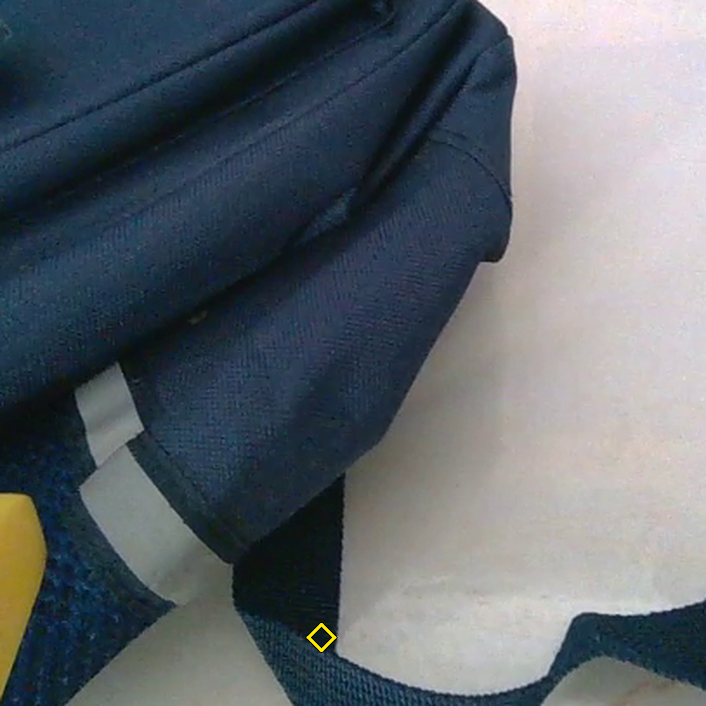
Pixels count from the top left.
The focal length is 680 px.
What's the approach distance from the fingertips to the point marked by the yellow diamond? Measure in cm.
2.6
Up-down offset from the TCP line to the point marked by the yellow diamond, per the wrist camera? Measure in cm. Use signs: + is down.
5.8
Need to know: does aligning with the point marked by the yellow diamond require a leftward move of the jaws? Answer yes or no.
Yes
